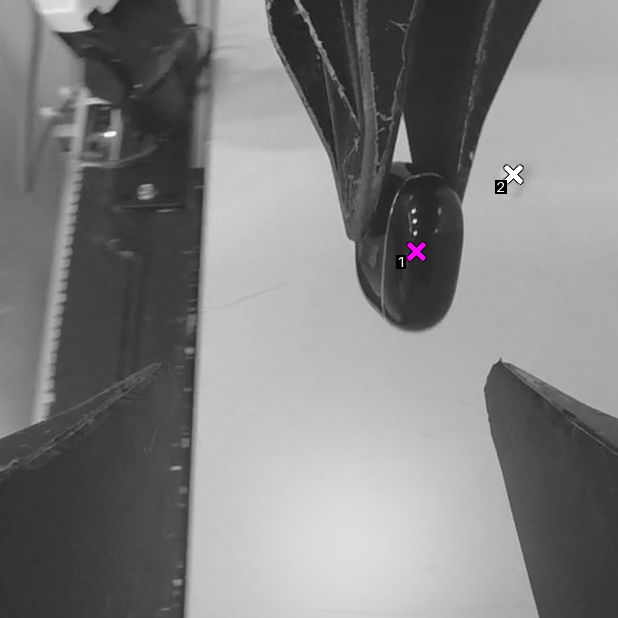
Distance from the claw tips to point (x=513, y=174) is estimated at 40.9 cm.
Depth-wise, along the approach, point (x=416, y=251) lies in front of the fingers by 3.7 cm.
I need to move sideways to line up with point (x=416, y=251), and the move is 2.5 cm right.
